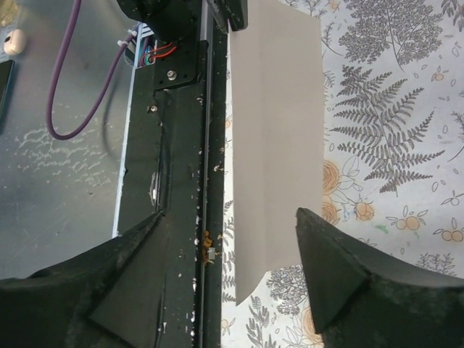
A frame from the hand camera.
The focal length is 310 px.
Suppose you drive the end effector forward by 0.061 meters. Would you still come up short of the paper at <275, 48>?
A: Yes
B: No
A: Yes
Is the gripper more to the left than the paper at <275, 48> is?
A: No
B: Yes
B: Yes
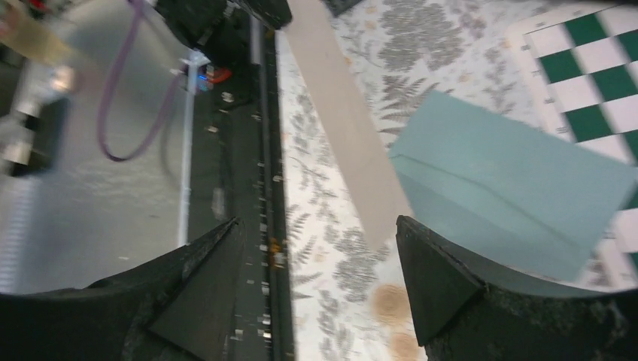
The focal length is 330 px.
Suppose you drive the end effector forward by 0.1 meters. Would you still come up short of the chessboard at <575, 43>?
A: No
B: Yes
B: Yes
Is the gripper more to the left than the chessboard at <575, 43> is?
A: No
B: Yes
B: Yes
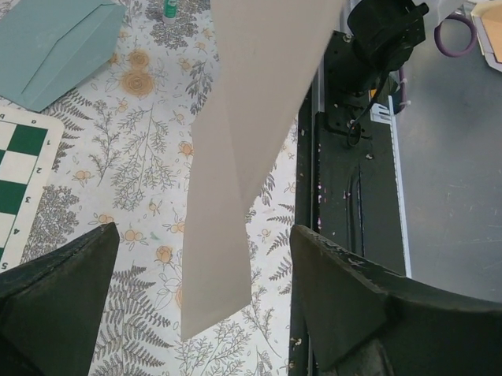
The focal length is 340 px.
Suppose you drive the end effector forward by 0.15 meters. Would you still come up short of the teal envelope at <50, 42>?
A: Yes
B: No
A: Yes
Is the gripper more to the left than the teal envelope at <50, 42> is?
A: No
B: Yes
A: No
